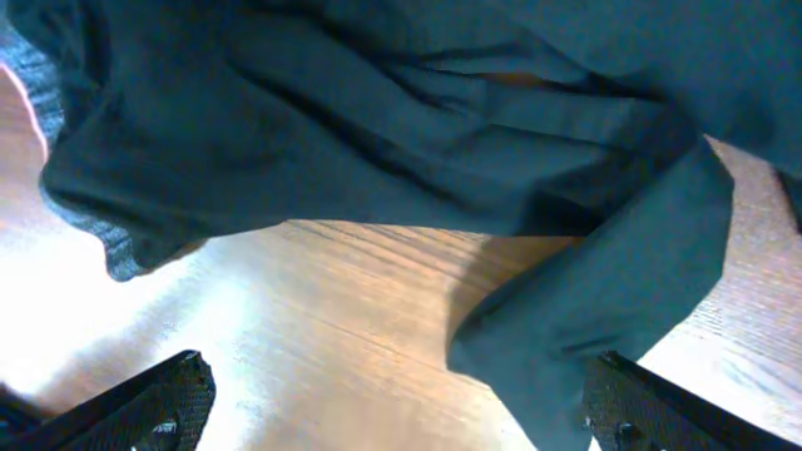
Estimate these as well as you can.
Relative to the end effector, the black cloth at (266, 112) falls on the left.
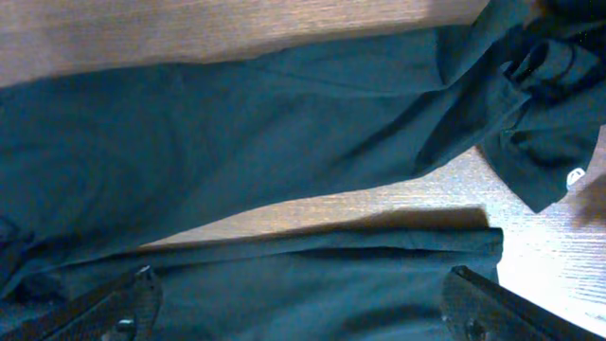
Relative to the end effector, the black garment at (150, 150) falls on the left.
